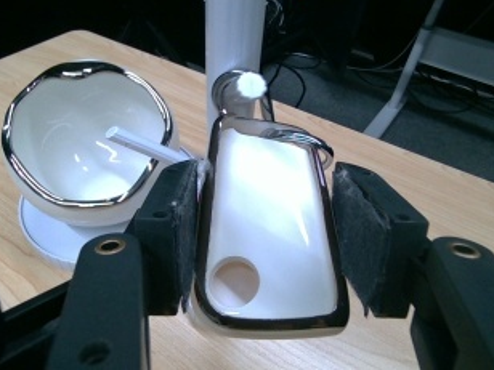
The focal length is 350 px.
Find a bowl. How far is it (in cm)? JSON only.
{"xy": [85, 178], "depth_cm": 31.9}
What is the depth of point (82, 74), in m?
0.261
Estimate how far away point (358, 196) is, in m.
0.085
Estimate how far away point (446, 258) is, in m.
0.064
